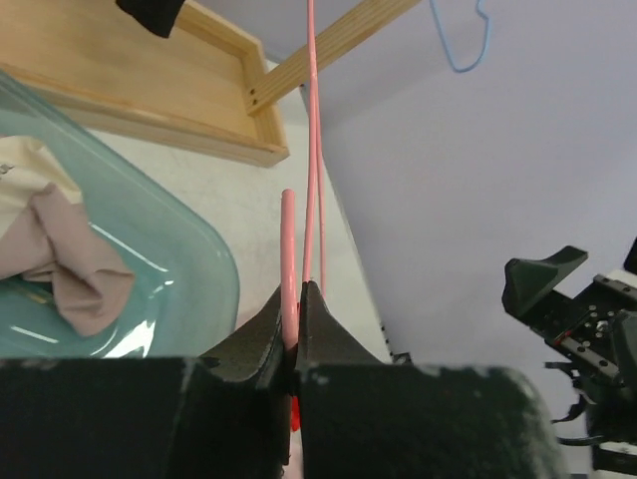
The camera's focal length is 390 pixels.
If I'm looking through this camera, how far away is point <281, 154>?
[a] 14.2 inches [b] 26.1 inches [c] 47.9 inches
[b] 26.1 inches
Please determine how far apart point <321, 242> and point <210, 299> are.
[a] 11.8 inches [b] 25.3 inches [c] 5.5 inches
[a] 11.8 inches
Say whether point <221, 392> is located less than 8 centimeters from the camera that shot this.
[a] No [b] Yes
[b] Yes
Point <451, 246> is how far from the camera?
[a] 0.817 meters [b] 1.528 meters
[a] 0.817 meters
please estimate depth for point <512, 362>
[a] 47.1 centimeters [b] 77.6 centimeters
[b] 77.6 centimeters
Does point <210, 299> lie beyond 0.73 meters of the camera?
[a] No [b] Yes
[a] No
